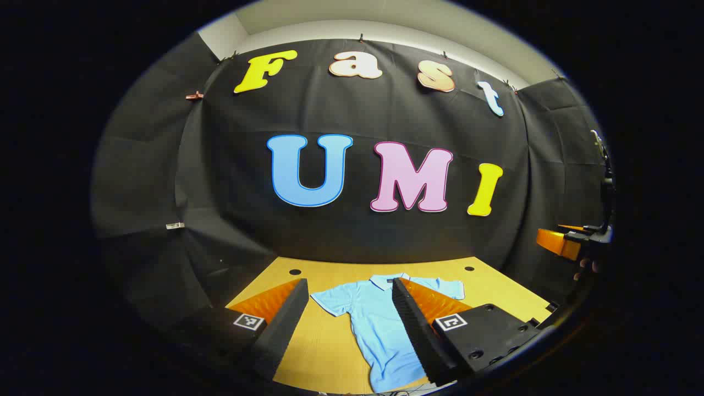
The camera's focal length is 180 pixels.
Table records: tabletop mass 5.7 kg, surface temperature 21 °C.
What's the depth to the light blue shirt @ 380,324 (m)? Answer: 0.374 metres.
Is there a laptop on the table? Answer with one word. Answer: No
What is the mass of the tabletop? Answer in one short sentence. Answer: The tabletop has a mass of 5.7 kg.
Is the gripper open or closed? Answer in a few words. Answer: The gripper is open.
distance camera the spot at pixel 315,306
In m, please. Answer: 0.458 metres.
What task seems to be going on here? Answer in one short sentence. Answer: The gripper seems to be about to handle or fold a piece of clothing.
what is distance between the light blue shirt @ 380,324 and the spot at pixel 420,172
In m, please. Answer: 0.639 metres.
